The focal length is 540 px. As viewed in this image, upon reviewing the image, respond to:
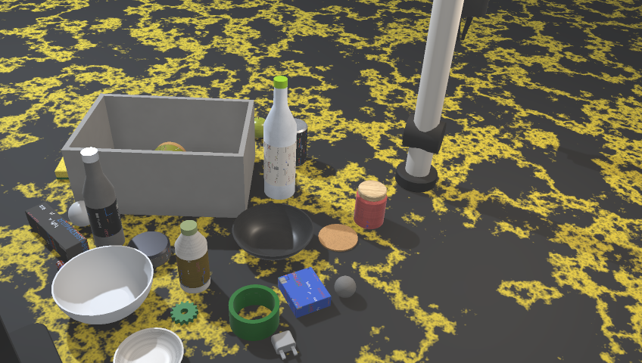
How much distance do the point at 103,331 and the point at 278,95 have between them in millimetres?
581

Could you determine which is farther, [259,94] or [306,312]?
[259,94]

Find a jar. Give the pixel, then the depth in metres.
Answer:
(370, 204), 1.191 metres

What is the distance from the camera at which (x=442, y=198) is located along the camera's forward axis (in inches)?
53.18

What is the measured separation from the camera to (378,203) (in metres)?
1.193

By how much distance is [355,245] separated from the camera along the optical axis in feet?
3.915

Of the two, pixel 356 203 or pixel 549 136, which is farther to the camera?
pixel 549 136

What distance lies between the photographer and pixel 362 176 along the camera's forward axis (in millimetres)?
1410

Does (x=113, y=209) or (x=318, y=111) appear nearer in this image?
(x=113, y=209)

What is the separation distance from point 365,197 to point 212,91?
79.4 centimetres

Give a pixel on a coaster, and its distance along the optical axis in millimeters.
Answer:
(338, 237), 1205 millimeters

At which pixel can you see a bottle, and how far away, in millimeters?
(192,259), 1004 millimeters

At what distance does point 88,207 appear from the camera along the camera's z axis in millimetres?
1073

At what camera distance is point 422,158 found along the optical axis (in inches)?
52.26

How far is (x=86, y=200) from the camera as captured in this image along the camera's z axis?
106.2 cm

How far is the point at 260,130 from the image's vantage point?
1.503m

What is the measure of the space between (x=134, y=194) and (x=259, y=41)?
42.85 inches

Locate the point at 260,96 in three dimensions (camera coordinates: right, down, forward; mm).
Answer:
(-194, -274, 1743)

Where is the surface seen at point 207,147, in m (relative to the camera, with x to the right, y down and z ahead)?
(-0.298, -0.091, 1.427)

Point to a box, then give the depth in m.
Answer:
(57, 231), 1.117 m

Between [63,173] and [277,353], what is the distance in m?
0.737
